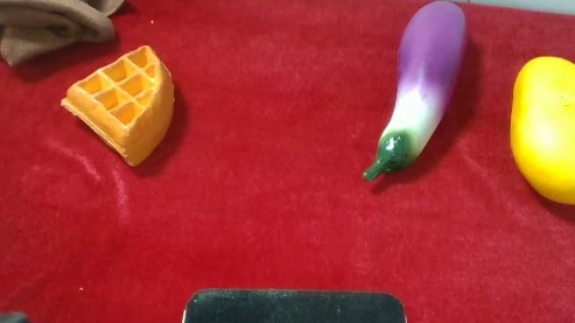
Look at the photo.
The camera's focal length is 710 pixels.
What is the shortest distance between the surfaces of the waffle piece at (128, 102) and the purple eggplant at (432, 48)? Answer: 0.151 metres.
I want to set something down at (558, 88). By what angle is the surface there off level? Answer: 5°.
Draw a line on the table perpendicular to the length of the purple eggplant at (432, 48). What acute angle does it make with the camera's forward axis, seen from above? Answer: 74°.
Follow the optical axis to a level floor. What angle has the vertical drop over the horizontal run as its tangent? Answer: 47°.
